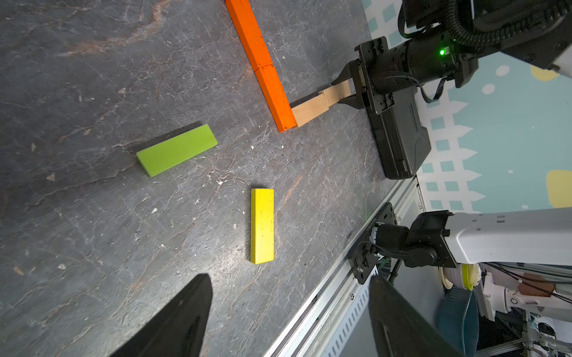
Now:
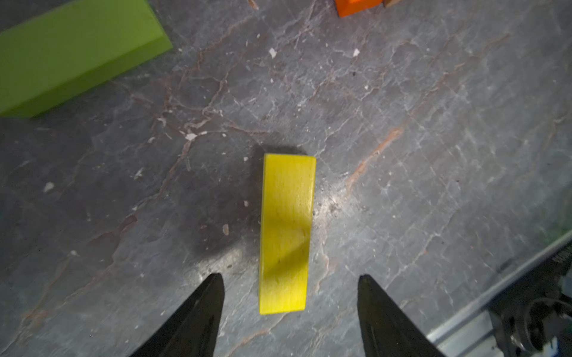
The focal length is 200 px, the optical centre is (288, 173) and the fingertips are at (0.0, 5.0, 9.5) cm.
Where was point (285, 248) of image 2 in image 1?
[264, 229]
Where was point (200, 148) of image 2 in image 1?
[224, 188]
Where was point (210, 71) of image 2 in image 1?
[229, 155]
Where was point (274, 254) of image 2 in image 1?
[260, 233]
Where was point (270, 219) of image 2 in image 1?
[257, 216]
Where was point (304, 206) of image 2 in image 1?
[270, 210]
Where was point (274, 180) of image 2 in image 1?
[258, 199]
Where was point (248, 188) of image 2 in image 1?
[244, 205]
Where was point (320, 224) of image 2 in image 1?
[275, 220]
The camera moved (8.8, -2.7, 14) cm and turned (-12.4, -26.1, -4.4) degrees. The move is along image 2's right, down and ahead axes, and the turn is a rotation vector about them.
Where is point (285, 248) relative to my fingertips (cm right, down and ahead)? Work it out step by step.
In image 1: (264, 229)
Lens distortion: small
Without the rotation = (264, 229) rotated by (12.4, 26.1, 4.4) degrees = (355, 187)
Disparity in x = 355 - 285 = 70 px
Pixels from centre = 355 - 288 = 67 px
Depth = (focal length × move right - pixels from centre × move ahead) / disparity = (200 × 8.8 - 67 × 14) / 70 = (1760 - 938) / 70 = 822 / 70 = 11.7 cm
Right of the camera ≈ -0.1 cm
Down from the camera ≈ 4.1 cm
From the fingertips = (right, down, depth) - fingertips = (-0.1, 4.1, 11.7) - (0.0, 5.0, 9.5) = (-0.1, -0.9, 2.2) cm
If I closed now, would that point be between the fingertips? no
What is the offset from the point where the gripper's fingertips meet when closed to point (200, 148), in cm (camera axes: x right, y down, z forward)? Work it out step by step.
In image 1: (224, 188)
Lens distortion: small
Without the rotation = (224, 188) rotated by (12.4, 26.1, 4.4) degrees = (318, 143)
Disparity in x = 318 - 200 = 118 px
Pixels from centre = 318 - 288 = 30 px
Depth = (focal length × move right - pixels from centre × move ahead) / disparity = (200 × 8.8 - 30 × 14) / 118 = (1760 - 420) / 118 = 1340 / 118 = 11.4 cm
Right of the camera = (x - centre x) × depth / focal length = (200 - 288) × 11.4 / 200 = -5.0 cm
Down from the camera = (y - centre y) × depth / focal length = (148 - 173) × 11.4 / 200 = -1.4 cm
From the fingertips = (right, down, depth) - fingertips = (-5.0, -1.4, 11.4) - (0.0, 5.0, 9.5) = (-5.0, -6.4, 1.9) cm
If I closed now, would that point be between the fingertips? no
